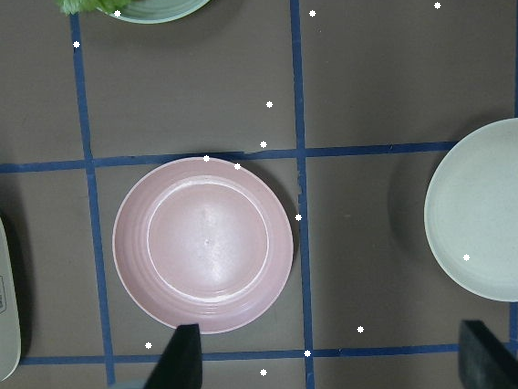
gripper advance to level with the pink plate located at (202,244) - 33 cm.
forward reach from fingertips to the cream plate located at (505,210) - 32 cm.
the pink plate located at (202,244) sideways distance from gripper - Left by 12 cm.
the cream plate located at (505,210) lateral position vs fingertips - Right by 22 cm.
